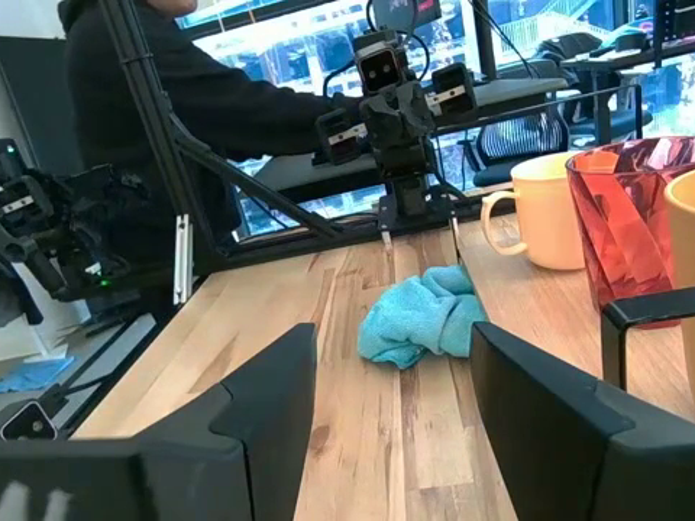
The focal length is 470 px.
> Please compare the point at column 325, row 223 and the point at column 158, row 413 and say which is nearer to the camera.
point at column 158, row 413
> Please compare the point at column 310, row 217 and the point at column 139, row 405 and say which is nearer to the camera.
point at column 139, row 405
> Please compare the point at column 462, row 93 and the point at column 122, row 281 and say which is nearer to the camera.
point at column 462, row 93
